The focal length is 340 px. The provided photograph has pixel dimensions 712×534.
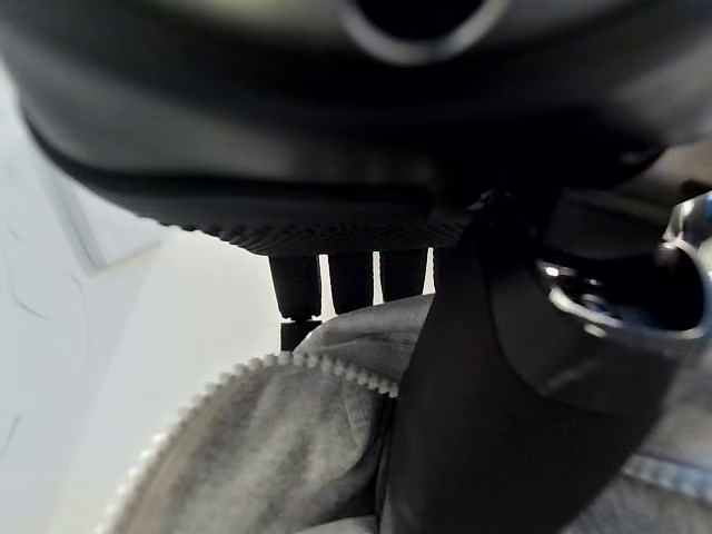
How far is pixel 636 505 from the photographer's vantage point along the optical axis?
73mm

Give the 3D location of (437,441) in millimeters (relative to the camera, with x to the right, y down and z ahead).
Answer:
(15, 38, 79)

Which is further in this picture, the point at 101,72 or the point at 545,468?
the point at 545,468

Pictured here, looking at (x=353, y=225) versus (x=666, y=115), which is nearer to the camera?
(x=666, y=115)

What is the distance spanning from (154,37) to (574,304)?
67 mm

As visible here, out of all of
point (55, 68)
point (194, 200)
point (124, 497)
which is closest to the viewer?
point (55, 68)

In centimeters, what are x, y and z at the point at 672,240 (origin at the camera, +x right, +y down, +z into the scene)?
(5.5, -0.7, 6.1)

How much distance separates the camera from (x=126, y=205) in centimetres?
6.7

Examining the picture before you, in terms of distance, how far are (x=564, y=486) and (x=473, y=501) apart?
2.0cm

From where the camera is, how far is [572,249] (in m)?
0.061

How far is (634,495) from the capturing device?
73 millimetres

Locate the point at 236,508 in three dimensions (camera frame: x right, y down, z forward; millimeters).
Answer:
(-41, 69, 102)

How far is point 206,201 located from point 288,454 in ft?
0.275

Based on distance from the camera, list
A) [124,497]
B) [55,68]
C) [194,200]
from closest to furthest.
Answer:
[55,68] < [194,200] < [124,497]

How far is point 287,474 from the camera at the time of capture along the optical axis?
0.353 ft

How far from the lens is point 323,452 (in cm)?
11.0

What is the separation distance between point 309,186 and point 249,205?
0.014 metres

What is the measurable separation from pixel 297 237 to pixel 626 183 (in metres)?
0.069

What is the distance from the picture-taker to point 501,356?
0.061 metres

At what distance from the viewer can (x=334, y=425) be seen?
11.0 cm

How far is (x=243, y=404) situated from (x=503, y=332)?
3.14 inches

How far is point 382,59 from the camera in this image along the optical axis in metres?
0.045
